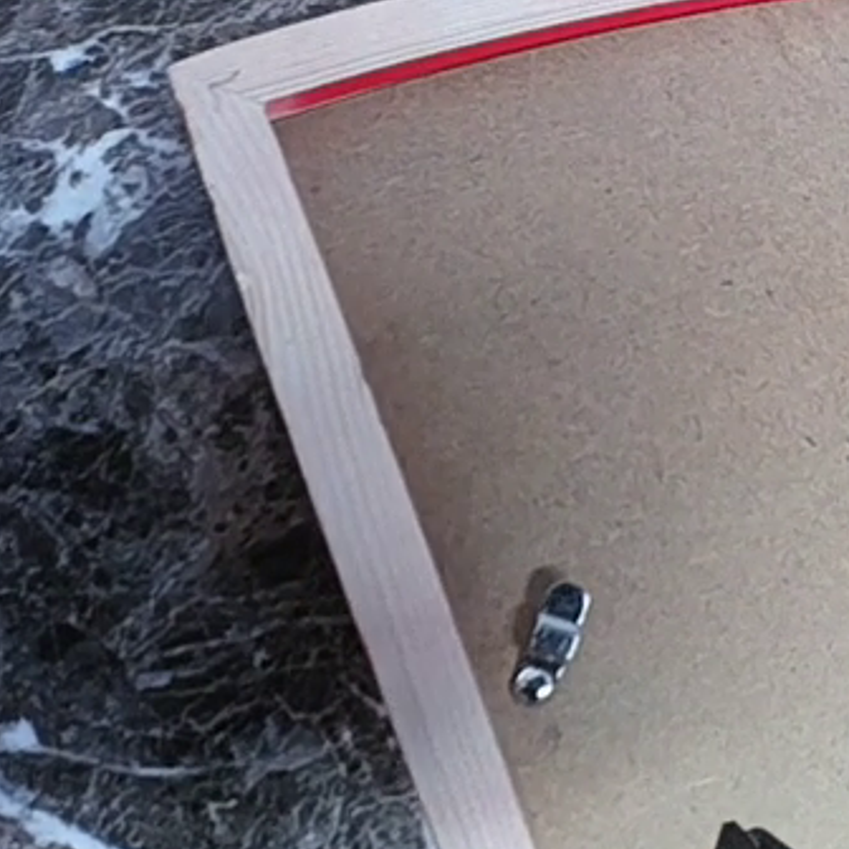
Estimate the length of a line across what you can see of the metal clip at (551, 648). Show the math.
Actual span ≈ 2.3 cm
Edge pixels: (531, 703), (575, 585)
Apparent span = √((575 − 531)² + (703 − 585)²) = 126 px
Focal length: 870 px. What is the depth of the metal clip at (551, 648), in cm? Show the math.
Distance from the camera = focal length × actual span / apparent span = 870 × 2.3 / 126 = 15.9 cm
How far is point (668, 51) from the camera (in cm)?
16.9
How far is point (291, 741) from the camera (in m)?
0.155
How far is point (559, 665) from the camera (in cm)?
14.8
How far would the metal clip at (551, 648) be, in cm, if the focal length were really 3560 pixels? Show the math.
Distance from the camera = focal length × actual span / apparent span = 3560 × 2.3 / 126 = 65.0 cm
